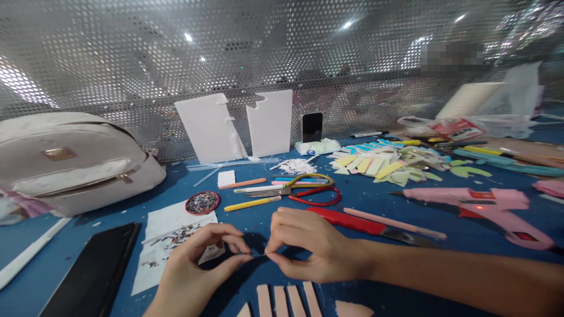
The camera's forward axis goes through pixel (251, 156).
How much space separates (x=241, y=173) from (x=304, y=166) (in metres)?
0.18

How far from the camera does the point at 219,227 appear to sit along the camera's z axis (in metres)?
0.17

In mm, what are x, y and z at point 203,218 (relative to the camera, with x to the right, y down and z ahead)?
(-95, 165, 273)

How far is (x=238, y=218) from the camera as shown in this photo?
266 millimetres

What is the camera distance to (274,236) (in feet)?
0.49

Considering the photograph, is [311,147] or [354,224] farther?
[311,147]

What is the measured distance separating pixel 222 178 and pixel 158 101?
32.9cm

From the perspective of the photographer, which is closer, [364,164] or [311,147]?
[364,164]

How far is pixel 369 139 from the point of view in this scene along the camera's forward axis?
52.8 cm

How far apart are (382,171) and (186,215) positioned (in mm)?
447

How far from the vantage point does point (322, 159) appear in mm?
423

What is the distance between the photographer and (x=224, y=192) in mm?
334

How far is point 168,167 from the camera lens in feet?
1.56

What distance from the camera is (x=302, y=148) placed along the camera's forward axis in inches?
17.92

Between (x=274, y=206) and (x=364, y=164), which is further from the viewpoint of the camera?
(x=364, y=164)

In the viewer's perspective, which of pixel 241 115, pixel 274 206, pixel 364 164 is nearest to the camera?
pixel 274 206

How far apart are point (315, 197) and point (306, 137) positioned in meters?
0.48

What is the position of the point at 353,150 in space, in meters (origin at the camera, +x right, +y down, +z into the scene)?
(0.301, -0.023, 0.402)

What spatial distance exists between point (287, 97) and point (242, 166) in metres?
0.30

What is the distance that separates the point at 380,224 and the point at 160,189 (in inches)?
19.12

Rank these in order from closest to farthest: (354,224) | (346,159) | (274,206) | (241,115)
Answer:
(354,224) < (274,206) < (346,159) < (241,115)

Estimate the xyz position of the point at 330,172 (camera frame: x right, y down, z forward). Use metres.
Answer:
(0.211, 0.058, 0.366)

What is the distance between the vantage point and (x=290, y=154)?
0.47 m
